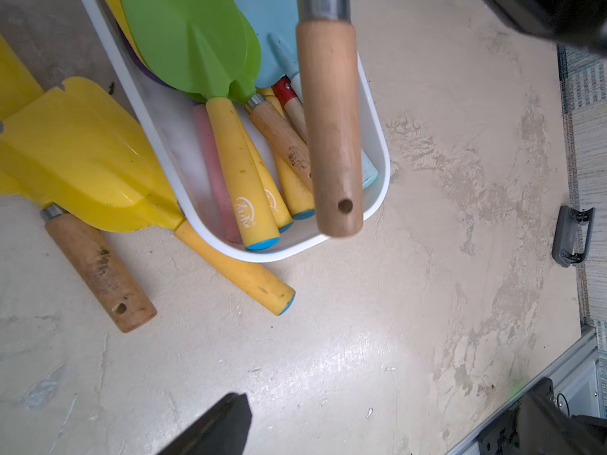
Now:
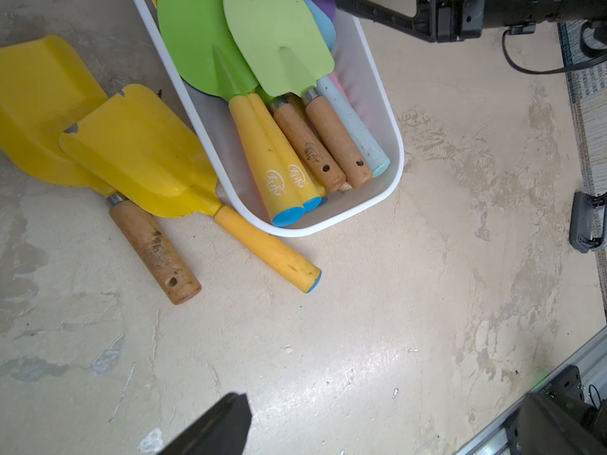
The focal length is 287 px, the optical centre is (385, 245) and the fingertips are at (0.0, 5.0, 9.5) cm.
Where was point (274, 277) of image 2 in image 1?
[242, 297]
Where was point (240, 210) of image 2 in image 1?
[201, 233]
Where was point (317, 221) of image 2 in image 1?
[293, 241]
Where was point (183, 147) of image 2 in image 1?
[140, 151]
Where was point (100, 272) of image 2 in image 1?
[34, 293]
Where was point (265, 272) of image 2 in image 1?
[233, 290]
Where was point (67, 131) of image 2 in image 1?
out of view
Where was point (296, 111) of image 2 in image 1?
[275, 109]
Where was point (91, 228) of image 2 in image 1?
[24, 242]
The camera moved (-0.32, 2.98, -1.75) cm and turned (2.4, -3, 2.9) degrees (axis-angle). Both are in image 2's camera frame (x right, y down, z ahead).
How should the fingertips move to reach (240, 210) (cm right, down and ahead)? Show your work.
Match in image 1: (201, 233)
Lens distortion: small
With the camera's turn undone = (201, 233) rotated by (-2.4, 3, -2.9) degrees = (222, 254)
Disparity in y = 254 - 210 = 44 px
Pixels from centre = 254 - 245 = 9 px
Depth = (focal length * move down - pixels from centre * move ahead) / disparity = (287 * 2.98 - 9 * (-1.75)) / 44 = (855.26 - (-15.75)) / 44 = 871.01 / 44 = 19.8 cm
Right of the camera = (x - centre x) * depth / focal length = (240 - 385) * 19.8 / 287 = -10.0 cm
Down from the camera = (y - centre y) * depth / focal length = (210 - 245) * 19.8 / 287 = -2.4 cm
Offset = (right, down, depth) - fingertips = (-10.0, -2.4, 19.8) - (0.0, 5.0, 9.5) = (-10.0, -7.4, 10.3) cm
Between the fingers? no
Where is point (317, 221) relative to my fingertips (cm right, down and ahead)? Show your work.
Match in image 1: (293, 241)
Lens distortion: small
With the camera's turn undone = (293, 241) rotated by (-2.4, 3, -2.9) degrees = (309, 257)
Disparity in y = 257 - 221 = 36 px
Pixels from centre = 257 - 245 = 12 px
Depth = (focal length * move down - pixels from centre * move ahead) / disparity = (287 * 2.98 - 12 * (-1.75)) / 36 = (855.26 - (-21)) / 36 = 876.26 / 36 = 24.3 cm
Right of the camera = (x - centre x) * depth / focal length = (317 - 385) * 24.3 / 287 = -5.8 cm
Down from the camera = (y - centre y) * depth / focal length = (221 - 245) * 24.3 / 287 = -2.0 cm
Offset = (right, down, depth) - fingertips = (-5.8, -2.0, 24.3) - (0.0, 5.0, 9.5) = (-5.8, -7.0, 14.8) cm
Between the fingers? no
